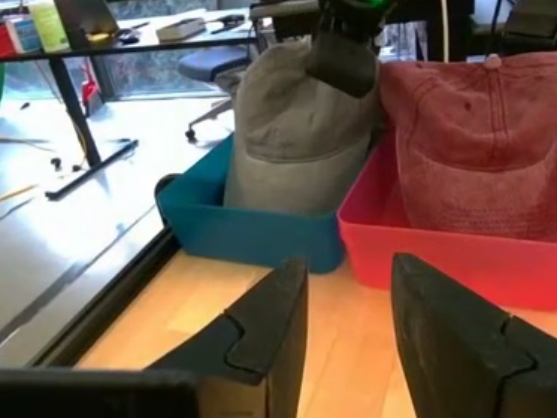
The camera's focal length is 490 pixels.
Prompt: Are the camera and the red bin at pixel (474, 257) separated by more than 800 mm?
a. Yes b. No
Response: b. No

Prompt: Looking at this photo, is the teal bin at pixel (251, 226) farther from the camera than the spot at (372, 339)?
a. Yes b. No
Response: a. Yes

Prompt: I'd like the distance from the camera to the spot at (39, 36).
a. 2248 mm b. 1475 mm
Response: a. 2248 mm

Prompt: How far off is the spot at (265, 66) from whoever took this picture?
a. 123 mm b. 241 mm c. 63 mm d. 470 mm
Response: d. 470 mm

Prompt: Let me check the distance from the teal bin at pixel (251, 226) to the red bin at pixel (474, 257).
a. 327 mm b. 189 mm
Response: b. 189 mm

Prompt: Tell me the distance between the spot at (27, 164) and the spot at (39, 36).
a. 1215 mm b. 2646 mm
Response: a. 1215 mm

